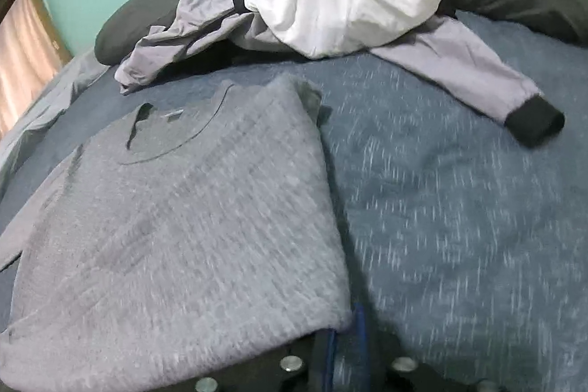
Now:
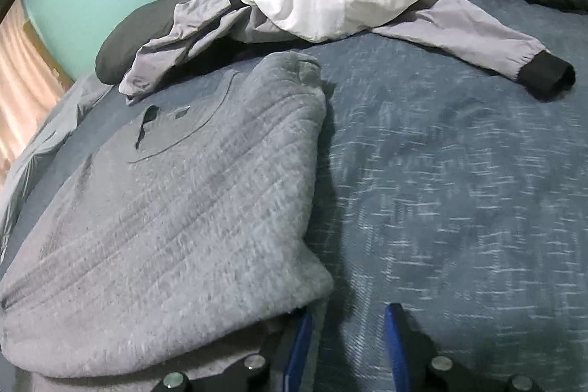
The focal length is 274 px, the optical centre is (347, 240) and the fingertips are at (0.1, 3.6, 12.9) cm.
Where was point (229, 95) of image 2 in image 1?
[223, 107]
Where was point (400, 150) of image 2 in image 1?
[378, 194]
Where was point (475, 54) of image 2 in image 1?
[467, 92]
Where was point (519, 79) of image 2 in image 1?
[506, 124]
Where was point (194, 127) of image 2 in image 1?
[186, 136]
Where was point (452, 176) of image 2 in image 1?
[422, 226]
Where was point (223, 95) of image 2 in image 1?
[217, 105]
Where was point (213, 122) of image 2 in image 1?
[206, 134]
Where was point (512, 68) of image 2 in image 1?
[501, 112]
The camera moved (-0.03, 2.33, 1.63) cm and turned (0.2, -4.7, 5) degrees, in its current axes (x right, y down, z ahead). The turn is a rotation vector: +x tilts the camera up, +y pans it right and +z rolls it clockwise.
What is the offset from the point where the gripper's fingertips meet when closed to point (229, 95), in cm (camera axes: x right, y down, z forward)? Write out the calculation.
Match in image 1: (223, 107)
Lens distortion: too large to triangulate
Depth by eye ≈ 22.5 cm
Right of the camera ≈ -11.8 cm
Down from the camera ≈ -14.4 cm
Offset = (right, down, depth) - fingertips = (-11.8, -14.4, 22.5) - (0.1, 3.6, 12.9) = (-11.9, -18.0, 9.6) cm
Is that point where the fingertips would close? no
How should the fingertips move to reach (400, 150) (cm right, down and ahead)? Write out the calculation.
Match in image 1: (378, 194)
Lens distortion: too large to triangulate
Depth by eye ≈ 16.2 cm
Right of the camera ≈ 3.3 cm
Down from the camera ≈ -5.6 cm
Offset = (right, down, depth) - fingertips = (3.3, -5.6, 16.2) - (0.1, 3.6, 12.9) = (3.2, -9.2, 3.3) cm
Is that point where the fingertips would close? no
